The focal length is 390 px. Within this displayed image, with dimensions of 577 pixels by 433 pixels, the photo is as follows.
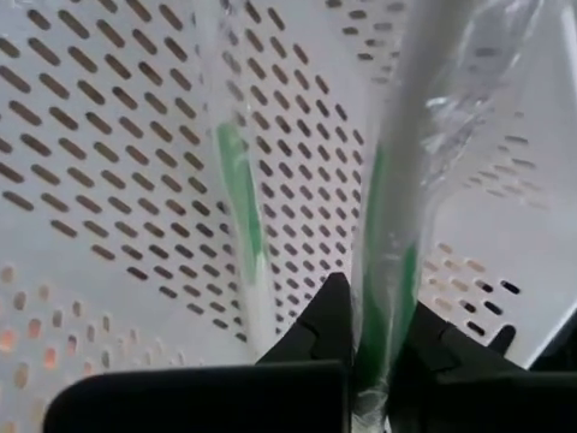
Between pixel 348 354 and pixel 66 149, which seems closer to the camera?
pixel 348 354

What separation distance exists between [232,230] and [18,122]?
72 millimetres

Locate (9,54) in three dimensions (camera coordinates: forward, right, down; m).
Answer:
(0.106, -0.071, -0.041)

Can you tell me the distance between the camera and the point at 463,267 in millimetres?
167

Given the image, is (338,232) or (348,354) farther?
(338,232)

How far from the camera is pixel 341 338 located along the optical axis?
0.068 meters

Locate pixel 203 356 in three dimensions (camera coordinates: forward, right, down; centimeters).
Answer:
(16.6, -3.5, 5.9)

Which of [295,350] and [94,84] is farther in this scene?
[94,84]

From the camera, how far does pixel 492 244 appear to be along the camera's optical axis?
15.8 cm

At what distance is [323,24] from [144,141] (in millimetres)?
72

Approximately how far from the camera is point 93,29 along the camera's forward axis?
11.3 cm

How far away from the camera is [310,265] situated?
6.93 inches

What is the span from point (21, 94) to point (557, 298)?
0.185 metres

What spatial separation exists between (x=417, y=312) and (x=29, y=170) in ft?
0.369

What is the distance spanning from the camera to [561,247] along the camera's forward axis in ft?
0.436

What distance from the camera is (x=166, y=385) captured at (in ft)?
0.121

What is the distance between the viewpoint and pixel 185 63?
0.125m

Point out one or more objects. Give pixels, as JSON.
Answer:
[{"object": "green toothbrush", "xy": [385, 289]}]
